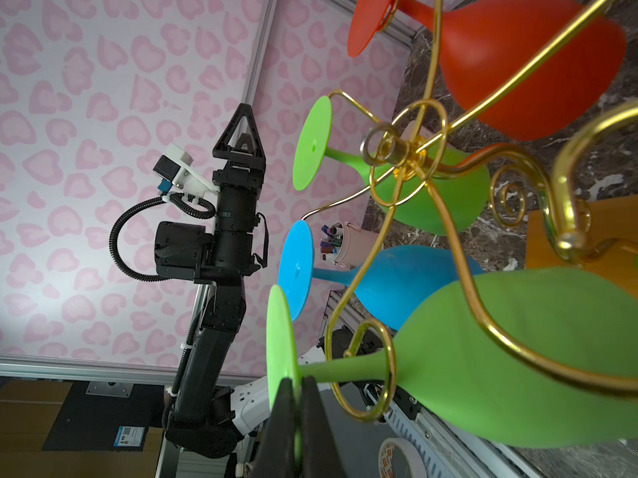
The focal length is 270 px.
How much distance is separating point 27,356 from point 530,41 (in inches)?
40.12

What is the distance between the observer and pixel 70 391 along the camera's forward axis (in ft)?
2.271

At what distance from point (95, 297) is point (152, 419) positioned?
0.390 m

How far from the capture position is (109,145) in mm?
593

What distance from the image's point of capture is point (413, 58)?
0.739 metres

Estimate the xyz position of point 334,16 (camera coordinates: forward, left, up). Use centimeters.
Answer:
(72.9, -3.9, 56.0)

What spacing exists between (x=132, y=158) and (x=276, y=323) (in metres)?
0.700

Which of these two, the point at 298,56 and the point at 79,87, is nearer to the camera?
the point at 79,87

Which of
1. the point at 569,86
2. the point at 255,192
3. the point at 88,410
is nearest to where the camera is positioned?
the point at 569,86

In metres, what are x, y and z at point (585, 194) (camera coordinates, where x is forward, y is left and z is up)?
(0.353, -0.319, 0.050)

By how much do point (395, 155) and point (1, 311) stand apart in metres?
0.912

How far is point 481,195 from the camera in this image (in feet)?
0.847

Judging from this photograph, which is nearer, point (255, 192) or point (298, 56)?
point (255, 192)

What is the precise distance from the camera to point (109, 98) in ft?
1.898

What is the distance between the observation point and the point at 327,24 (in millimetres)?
726

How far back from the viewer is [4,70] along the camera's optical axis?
50.5cm

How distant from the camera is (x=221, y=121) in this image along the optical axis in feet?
2.199
